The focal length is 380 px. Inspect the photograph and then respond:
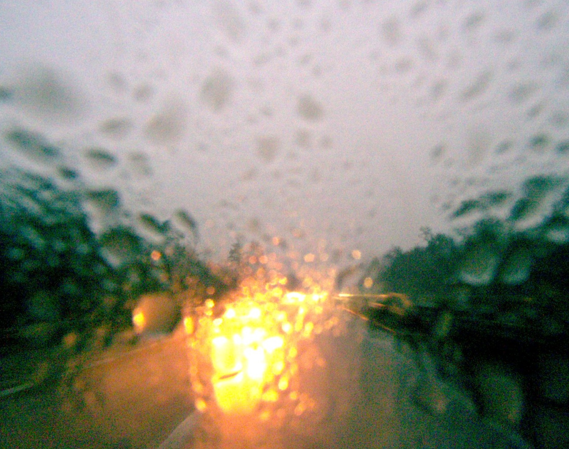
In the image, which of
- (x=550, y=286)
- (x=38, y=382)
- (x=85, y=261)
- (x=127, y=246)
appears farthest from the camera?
(x=85, y=261)

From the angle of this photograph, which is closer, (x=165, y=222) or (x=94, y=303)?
(x=94, y=303)

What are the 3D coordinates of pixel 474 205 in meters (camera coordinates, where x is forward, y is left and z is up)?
(76.72, -38.47, 3.70)

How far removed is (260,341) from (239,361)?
13.5 feet

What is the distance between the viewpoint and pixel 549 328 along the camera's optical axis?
21.9ft

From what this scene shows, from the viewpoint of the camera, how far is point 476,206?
76530 millimetres

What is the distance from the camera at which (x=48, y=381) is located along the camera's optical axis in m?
7.89

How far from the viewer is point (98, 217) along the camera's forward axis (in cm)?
6228

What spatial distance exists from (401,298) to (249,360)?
32.2ft

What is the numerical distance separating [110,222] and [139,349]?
56.5 metres

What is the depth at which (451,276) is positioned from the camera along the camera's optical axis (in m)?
46.6

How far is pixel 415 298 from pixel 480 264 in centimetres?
6257

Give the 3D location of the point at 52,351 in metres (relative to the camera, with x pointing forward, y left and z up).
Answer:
(12.65, 7.74, -4.28)

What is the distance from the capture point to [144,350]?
12.0m

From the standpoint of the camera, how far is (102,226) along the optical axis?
2454 inches

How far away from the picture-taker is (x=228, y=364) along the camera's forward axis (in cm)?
885

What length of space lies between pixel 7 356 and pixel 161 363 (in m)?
5.80

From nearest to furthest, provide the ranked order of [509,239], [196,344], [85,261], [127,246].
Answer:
[196,344]
[127,246]
[85,261]
[509,239]

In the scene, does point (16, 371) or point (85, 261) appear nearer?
point (16, 371)

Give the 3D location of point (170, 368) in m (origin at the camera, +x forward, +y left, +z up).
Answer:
(8.82, 2.73, -3.43)

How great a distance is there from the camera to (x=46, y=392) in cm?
686

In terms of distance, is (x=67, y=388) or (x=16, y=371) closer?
(x=67, y=388)

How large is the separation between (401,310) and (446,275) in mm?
35313
